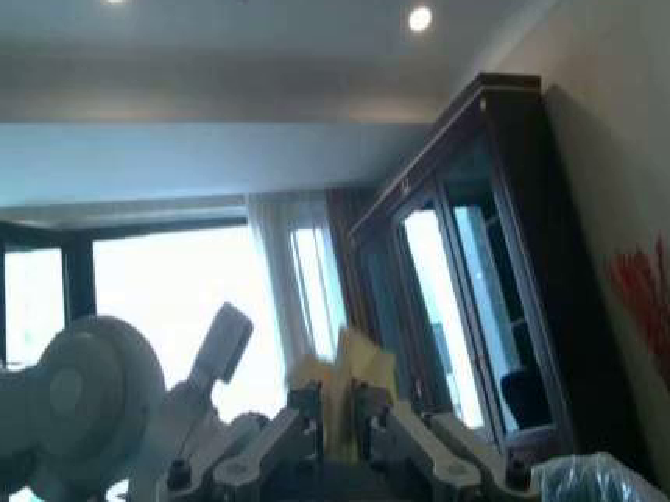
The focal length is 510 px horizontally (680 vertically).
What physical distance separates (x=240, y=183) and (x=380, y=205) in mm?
935

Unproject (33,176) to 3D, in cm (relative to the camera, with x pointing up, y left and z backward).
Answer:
(30.5, 165.6, -265.3)

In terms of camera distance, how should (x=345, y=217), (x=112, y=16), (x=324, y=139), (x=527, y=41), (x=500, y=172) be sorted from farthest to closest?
1. (x=345, y=217)
2. (x=324, y=139)
3. (x=527, y=41)
4. (x=500, y=172)
5. (x=112, y=16)

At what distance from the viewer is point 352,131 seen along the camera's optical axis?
3083mm

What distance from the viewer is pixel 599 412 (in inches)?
88.21

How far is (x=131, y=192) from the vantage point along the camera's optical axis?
295.9 centimetres

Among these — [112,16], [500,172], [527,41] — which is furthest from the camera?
[527,41]

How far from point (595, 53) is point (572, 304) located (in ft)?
2.89

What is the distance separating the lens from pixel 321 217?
3.79 m

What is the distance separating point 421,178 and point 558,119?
0.74 metres

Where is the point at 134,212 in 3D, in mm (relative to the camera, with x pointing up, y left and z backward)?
(183, 1274, -3123)

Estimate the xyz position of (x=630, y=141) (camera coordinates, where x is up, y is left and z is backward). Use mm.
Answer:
(365, -1297, -2287)

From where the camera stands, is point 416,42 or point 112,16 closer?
point 112,16

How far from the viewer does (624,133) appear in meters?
2.31

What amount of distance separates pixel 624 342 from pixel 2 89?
3.01 m

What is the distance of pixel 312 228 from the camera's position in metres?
3.74

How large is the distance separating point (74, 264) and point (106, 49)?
126.4cm

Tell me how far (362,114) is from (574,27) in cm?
116.1

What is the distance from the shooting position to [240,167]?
3.13 m

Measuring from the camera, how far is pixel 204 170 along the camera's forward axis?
3049mm

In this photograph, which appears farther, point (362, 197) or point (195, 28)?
point (362, 197)

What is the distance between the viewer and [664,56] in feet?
7.00

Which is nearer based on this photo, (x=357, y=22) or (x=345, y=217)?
(x=357, y=22)
